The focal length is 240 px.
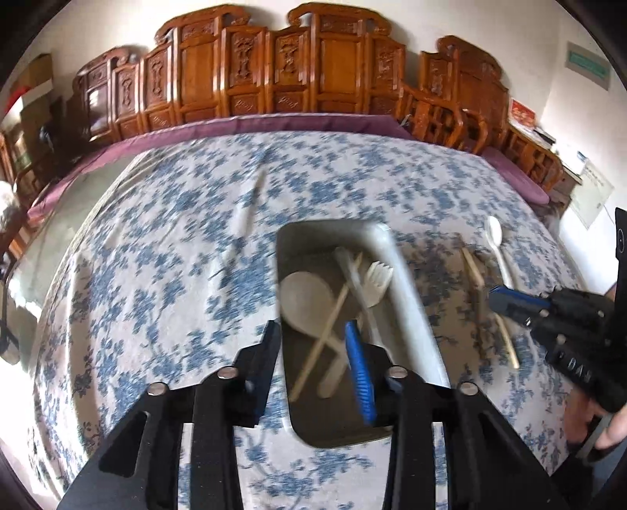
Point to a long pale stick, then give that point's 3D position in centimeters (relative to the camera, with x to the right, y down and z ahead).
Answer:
(327, 326), at (1.3, 5.4, 21.6)

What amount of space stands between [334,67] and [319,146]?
801 millimetres

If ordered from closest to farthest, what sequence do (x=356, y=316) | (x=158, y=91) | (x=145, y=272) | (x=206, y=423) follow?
(x=206, y=423) < (x=356, y=316) < (x=145, y=272) < (x=158, y=91)

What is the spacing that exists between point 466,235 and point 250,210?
0.344 meters

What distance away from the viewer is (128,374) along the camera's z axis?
179mm

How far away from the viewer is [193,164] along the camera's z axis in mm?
433

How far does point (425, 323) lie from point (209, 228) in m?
0.290

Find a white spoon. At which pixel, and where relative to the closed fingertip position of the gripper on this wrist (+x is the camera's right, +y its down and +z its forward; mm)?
(303,300), offset (-8, -4, 90)

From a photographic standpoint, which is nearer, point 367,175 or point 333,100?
point 367,175

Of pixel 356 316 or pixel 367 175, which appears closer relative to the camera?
pixel 356 316

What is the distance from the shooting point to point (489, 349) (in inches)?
8.55

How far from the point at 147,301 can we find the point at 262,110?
111.2 cm

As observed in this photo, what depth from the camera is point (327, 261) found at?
27.7 centimetres

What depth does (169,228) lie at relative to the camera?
310 millimetres

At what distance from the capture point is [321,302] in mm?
226

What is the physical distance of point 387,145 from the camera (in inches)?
20.88

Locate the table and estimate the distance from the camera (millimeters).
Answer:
[176, 235], 302 millimeters

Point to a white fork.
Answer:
[374,283]

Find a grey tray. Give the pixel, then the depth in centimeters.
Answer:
[407,297], 21.1 centimeters

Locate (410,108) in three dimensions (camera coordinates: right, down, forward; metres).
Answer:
(0.466, -0.755, 0.899)

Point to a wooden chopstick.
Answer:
(472, 267)

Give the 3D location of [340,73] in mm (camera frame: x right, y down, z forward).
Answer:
(133, -946, 892)

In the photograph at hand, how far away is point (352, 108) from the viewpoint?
1.015 m
